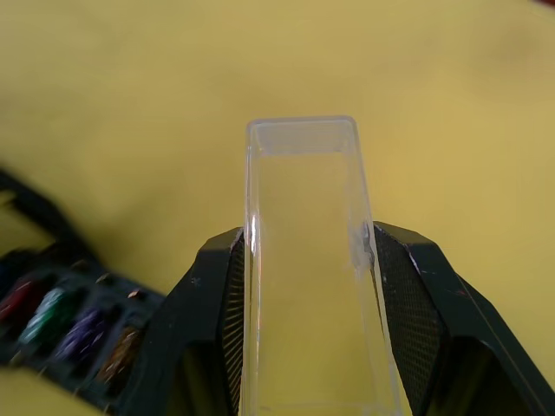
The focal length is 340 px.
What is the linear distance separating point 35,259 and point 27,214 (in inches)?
1.63

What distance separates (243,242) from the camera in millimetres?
89

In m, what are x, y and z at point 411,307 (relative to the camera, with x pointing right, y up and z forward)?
(0.027, -0.020, 0.068)

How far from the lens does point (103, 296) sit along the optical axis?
14.1cm

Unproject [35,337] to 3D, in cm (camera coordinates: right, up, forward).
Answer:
(-9.4, -5.1, 13.2)

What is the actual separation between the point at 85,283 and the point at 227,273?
0.105m

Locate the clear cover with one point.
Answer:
(303, 260)

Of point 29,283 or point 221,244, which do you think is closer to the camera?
point 221,244

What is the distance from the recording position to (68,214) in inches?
7.33

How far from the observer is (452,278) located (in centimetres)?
6.6

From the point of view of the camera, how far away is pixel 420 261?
6.9 cm

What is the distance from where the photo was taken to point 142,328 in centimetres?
13.5

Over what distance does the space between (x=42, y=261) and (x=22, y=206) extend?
5.1 cm

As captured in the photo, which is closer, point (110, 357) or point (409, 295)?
point (409, 295)

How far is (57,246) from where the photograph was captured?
0.171 meters

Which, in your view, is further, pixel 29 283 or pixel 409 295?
pixel 29 283

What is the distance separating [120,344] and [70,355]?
1.8 cm

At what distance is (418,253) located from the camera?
2.81 inches
